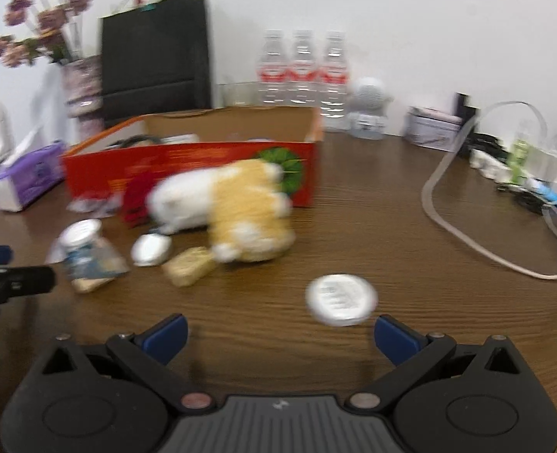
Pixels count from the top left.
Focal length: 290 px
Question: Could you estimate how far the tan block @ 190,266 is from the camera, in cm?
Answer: Its depth is about 20.4cm.

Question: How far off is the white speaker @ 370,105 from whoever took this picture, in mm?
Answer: 531mm, roughly.

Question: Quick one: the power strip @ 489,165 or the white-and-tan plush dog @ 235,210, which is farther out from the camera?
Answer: The power strip is farther.

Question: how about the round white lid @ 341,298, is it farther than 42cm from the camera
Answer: no

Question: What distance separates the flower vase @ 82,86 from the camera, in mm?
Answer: Estimated at 514mm.

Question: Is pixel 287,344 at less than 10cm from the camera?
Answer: no

